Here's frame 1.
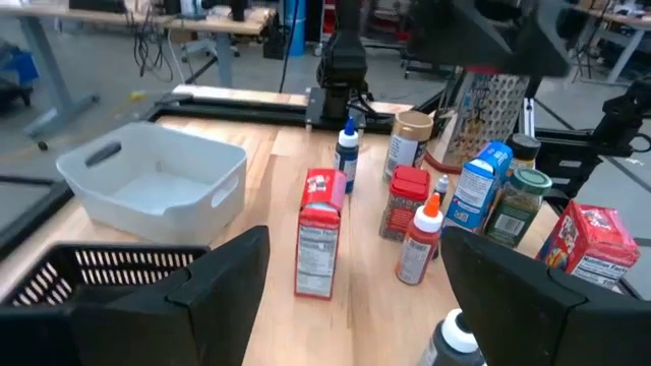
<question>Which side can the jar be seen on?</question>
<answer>right</answer>
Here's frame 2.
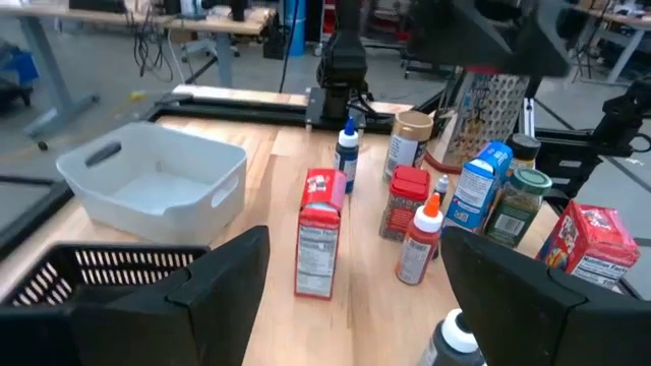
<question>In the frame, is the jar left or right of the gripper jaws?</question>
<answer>right</answer>
